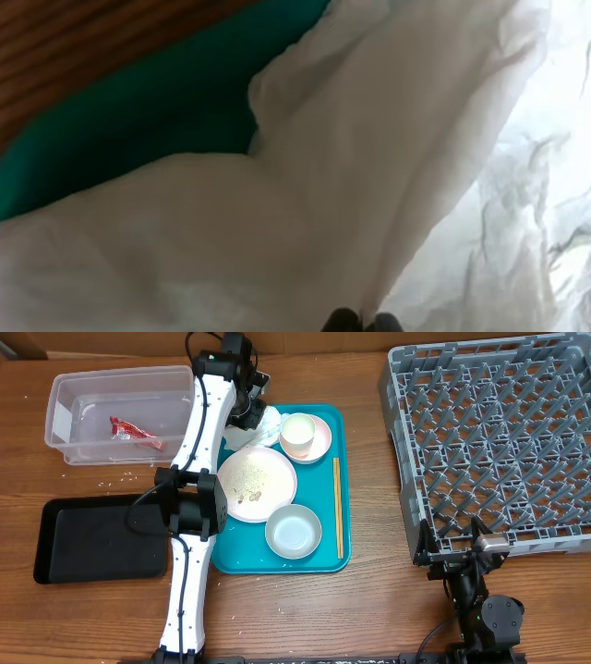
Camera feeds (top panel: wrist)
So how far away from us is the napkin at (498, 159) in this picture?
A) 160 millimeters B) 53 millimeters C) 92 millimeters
C)

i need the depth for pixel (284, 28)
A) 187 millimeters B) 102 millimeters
B)

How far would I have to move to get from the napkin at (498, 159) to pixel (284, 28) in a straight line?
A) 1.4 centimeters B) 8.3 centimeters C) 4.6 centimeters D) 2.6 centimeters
C)

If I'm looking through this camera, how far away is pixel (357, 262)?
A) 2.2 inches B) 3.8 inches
B)

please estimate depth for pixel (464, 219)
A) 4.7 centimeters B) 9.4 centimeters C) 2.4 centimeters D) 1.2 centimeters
B)

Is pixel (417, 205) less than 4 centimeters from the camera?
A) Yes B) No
B)

